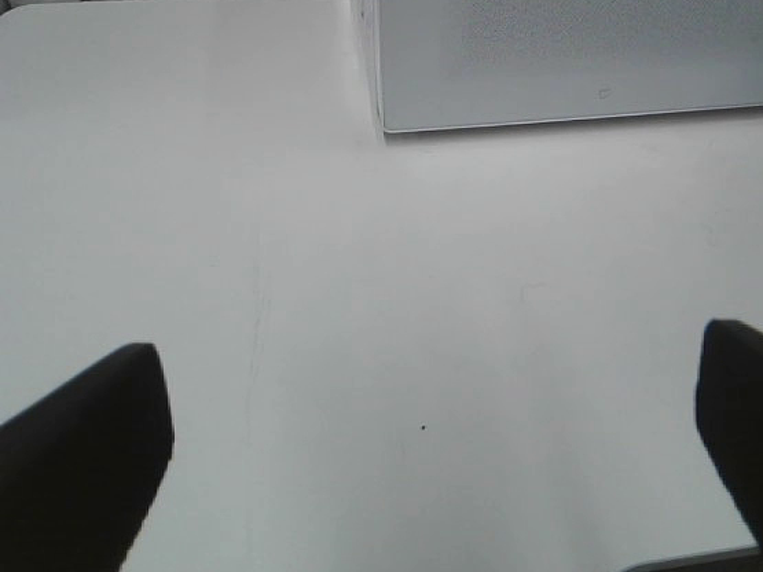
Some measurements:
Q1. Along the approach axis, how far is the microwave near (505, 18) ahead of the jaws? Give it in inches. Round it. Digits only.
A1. 15

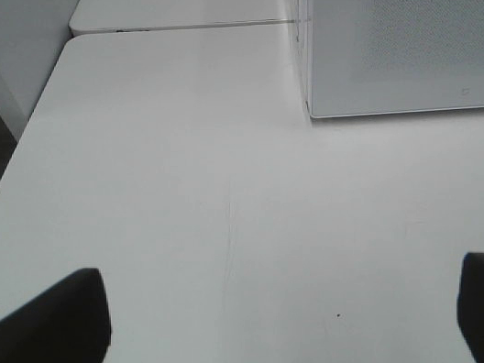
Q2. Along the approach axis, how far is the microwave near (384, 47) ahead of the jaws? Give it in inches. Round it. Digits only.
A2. 15

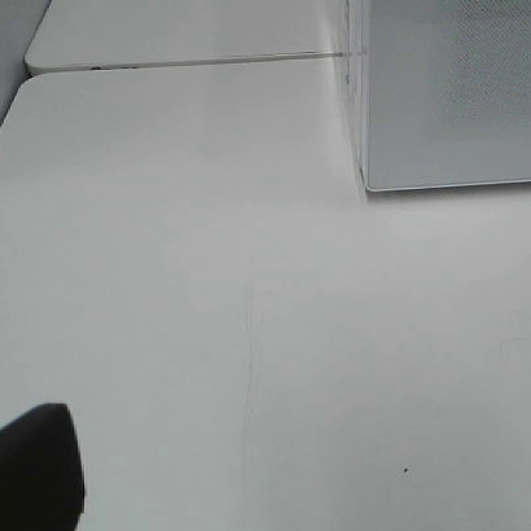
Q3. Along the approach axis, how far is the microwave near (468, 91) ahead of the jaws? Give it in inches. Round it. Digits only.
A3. 15

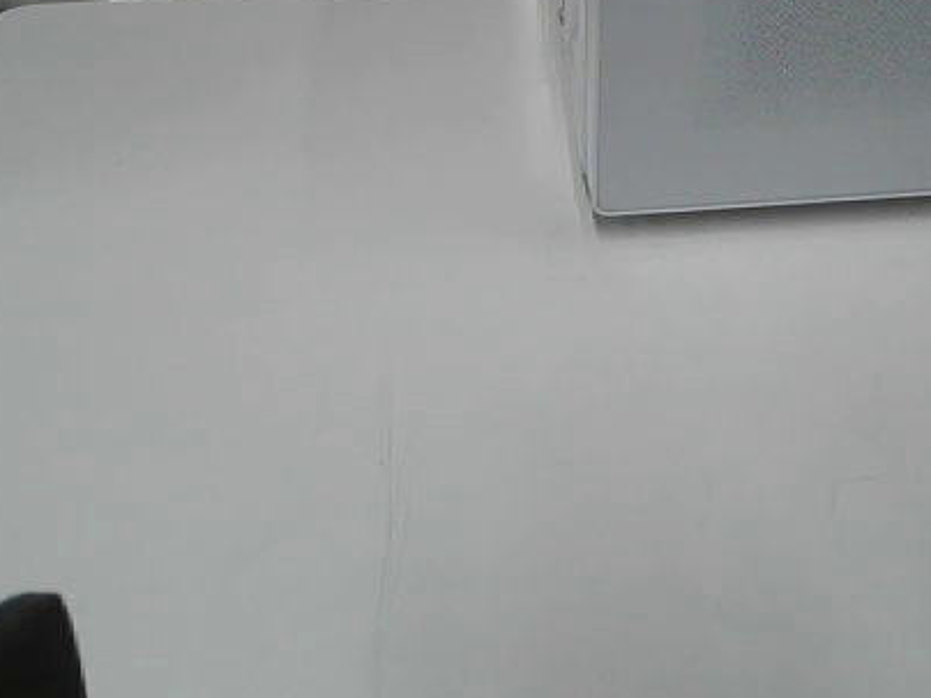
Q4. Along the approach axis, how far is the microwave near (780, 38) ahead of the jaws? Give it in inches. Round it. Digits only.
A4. 15

